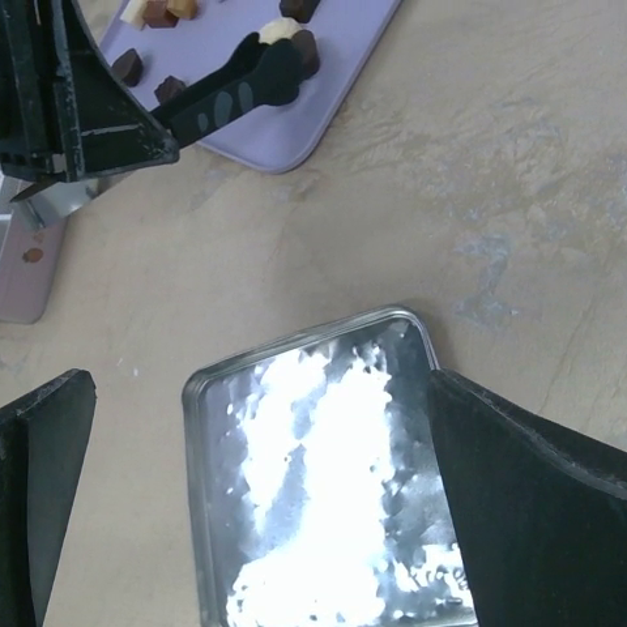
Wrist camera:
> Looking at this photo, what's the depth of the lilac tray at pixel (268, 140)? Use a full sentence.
Along the camera's viewing axis, the lilac tray at pixel (268, 140) is 0.441 m out.
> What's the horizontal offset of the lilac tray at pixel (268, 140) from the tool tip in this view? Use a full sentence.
Lining my fingers up with the lilac tray at pixel (268, 140) takes a sideways move of 0.004 m right.
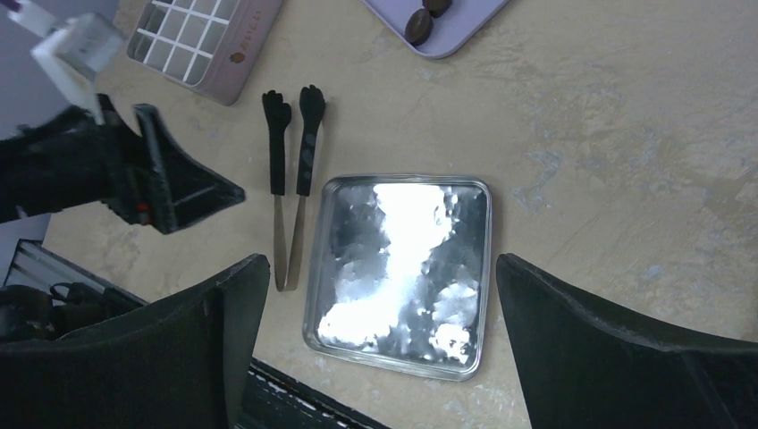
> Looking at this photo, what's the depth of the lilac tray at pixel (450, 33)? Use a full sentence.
Along the camera's viewing axis, the lilac tray at pixel (450, 33) is 0.405 m out.
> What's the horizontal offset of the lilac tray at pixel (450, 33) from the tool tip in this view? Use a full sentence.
Lining my fingers up with the lilac tray at pixel (450, 33) takes a sideways move of 0.069 m right.
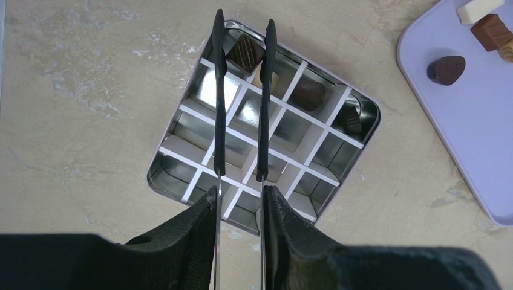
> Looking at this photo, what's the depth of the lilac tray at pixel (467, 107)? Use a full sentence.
Along the camera's viewing axis, the lilac tray at pixel (467, 107) is 0.308 m out.
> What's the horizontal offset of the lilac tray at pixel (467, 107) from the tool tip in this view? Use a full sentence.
Lining my fingers up with the lilac tray at pixel (467, 107) takes a sideways move of 0.256 m right.
